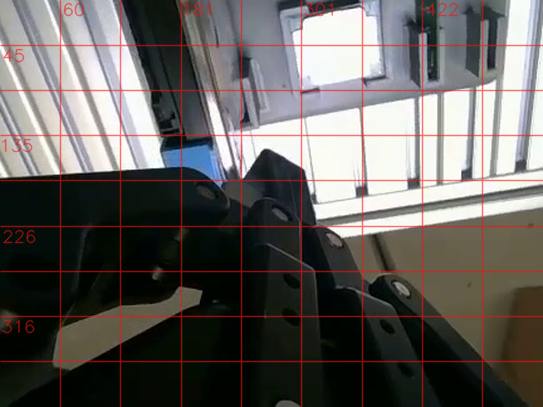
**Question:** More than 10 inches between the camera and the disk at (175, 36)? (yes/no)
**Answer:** no

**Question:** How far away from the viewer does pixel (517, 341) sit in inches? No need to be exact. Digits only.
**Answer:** 51

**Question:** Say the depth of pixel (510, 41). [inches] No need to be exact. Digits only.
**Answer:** 13

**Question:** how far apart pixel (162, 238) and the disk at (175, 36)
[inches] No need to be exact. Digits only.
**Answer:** 4

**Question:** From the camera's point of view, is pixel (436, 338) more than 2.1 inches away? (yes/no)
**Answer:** yes

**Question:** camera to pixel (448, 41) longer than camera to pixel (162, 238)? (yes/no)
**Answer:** yes

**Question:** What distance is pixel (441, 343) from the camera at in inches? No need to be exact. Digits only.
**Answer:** 4

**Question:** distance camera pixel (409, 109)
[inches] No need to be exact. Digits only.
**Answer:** 14

